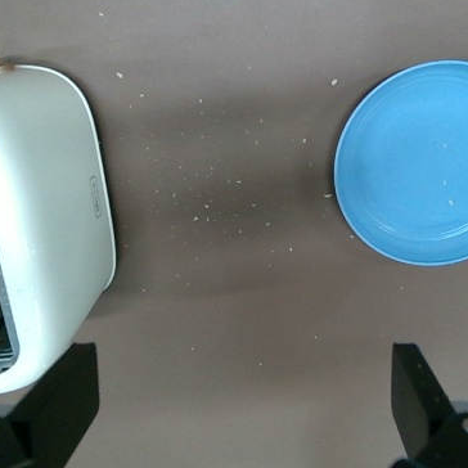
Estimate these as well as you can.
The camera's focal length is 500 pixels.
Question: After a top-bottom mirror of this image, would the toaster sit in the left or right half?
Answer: Left.

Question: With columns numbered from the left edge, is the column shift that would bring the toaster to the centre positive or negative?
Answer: Positive.

